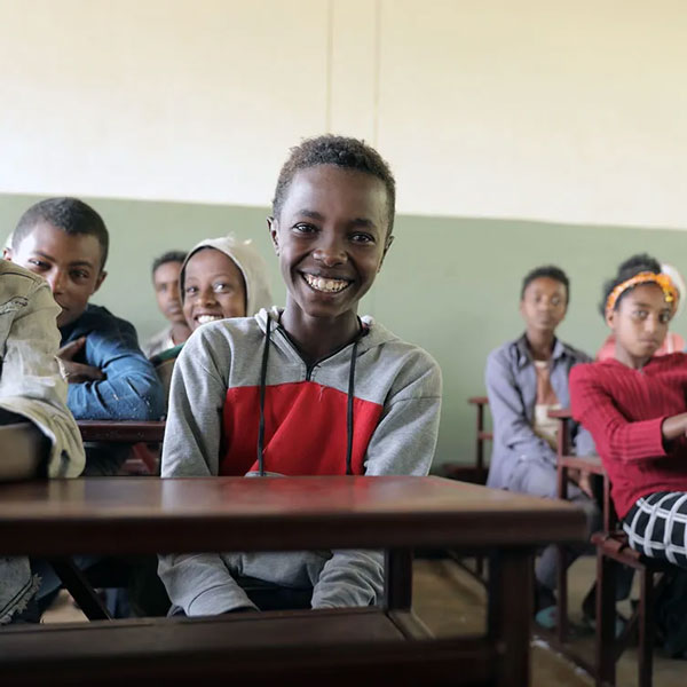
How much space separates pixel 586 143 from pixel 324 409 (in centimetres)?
362

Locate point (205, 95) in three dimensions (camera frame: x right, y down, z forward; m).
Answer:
(-0.69, -1.25, 3.97)

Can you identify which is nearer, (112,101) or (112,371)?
(112,371)

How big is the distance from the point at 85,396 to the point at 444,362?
8.42 ft

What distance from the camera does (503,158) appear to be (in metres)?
4.21

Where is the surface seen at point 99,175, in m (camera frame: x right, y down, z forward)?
(-1.19, -0.82, 3.85)

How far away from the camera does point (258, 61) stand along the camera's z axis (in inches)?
158

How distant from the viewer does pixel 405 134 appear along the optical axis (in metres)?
4.12

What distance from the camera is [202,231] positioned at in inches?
154

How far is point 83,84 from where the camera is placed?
3871 mm

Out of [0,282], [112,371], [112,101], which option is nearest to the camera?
[0,282]

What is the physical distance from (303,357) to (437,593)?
88.0 inches

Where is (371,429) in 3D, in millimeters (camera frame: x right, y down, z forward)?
(41, 126, 1152)

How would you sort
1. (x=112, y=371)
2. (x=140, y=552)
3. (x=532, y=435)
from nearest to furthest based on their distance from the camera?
(x=140, y=552) < (x=112, y=371) < (x=532, y=435)

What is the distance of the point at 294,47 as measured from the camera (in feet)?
13.3

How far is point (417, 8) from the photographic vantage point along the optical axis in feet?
13.5

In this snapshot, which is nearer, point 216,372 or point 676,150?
point 216,372

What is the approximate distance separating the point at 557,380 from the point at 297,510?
308 cm

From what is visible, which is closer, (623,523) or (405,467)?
(405,467)

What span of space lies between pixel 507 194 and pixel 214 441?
337 cm

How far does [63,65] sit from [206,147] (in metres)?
0.78

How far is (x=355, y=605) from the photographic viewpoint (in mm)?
969

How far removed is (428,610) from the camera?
2885mm
